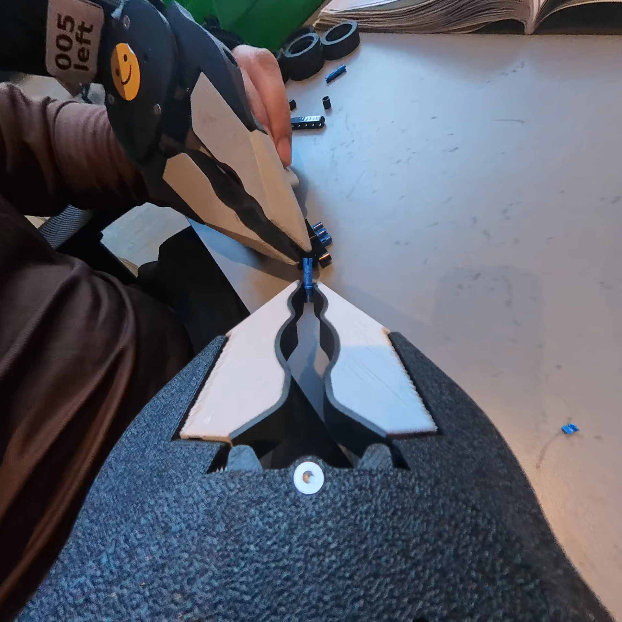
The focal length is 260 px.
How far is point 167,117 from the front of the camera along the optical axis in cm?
14.9

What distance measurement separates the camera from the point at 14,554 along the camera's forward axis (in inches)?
6.60

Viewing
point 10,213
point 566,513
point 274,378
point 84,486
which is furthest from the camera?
point 10,213

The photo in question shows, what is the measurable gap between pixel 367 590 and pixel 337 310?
0.083 m

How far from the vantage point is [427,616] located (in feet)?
0.120

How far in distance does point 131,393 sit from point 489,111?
36.2cm

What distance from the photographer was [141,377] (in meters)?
0.236

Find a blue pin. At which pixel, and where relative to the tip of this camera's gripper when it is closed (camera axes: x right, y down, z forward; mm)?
(307, 272), offset (-2, -7, -12)

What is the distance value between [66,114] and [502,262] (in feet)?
1.397

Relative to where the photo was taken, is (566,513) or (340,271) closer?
(566,513)

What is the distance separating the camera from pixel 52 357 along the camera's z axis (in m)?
0.196

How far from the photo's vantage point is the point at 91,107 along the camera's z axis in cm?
28.0

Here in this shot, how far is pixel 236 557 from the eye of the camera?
0.042m

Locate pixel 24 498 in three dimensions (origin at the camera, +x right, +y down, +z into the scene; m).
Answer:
(-0.184, 0.120, 0.167)

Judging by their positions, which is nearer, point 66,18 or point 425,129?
point 66,18

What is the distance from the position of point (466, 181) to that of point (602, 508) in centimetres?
18.0

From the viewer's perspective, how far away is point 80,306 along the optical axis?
9.02 inches

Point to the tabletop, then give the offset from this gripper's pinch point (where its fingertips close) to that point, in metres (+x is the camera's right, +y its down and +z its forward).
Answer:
(471, 201), offset (0.104, -0.057, 0.016)

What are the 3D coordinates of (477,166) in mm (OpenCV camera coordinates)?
(114, -99, 178)
